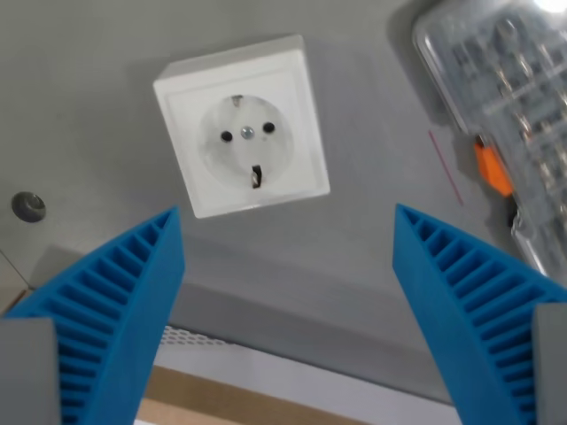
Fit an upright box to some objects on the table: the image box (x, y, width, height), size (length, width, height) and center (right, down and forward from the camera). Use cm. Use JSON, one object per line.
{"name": "white power socket", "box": [154, 35, 176, 183], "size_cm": [6.2, 6.0, 5.0], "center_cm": [-1.5, -4.0, 24.1]}

